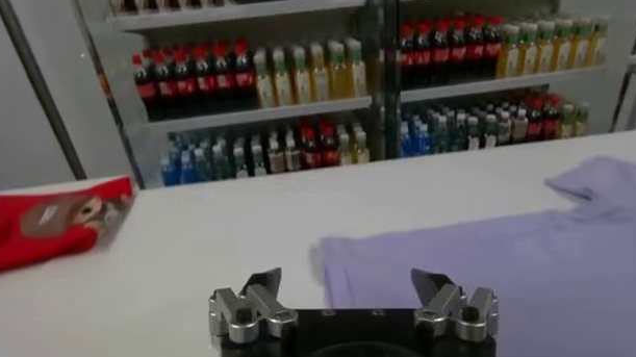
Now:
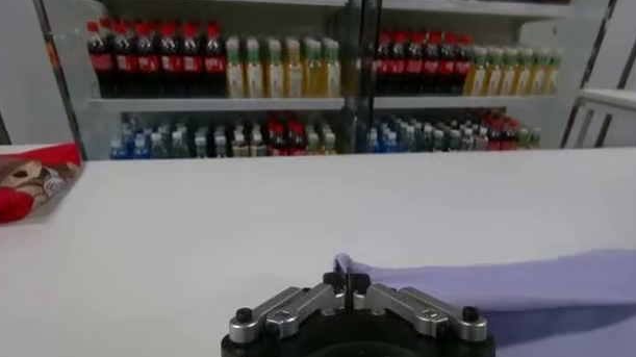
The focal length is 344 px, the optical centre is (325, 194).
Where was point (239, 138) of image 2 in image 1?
[274, 146]
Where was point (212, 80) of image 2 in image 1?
[244, 94]
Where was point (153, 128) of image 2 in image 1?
[196, 144]
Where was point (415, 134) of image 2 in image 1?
[448, 124]
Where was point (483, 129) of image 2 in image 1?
[522, 110]
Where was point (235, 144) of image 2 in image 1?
[271, 151]
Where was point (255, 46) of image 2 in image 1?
[281, 56]
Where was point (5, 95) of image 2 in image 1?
[73, 125]
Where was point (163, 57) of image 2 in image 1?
[199, 78]
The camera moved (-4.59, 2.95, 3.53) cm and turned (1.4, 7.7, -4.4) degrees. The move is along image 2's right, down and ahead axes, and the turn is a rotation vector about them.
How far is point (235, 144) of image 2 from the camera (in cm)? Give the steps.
Match in image 1: (271, 151)
Lens distortion: small
Without the rotation = (271, 151) rotated by (-1.4, -7.7, 4.4) degrees = (226, 152)
Disparity in x = 226 − 235 = -9 px, too small to triangulate
Estimated depth ≈ 133.2 cm
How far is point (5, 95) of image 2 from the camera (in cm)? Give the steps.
Match in image 1: (73, 125)
Lens distortion: small
Without the rotation = (73, 125) rotated by (-1.4, -7.7, 4.4) degrees = (2, 103)
Disparity in y = 103 − 95 = 8 px, too small to triangulate
Estimated depth ≈ 161.7 cm
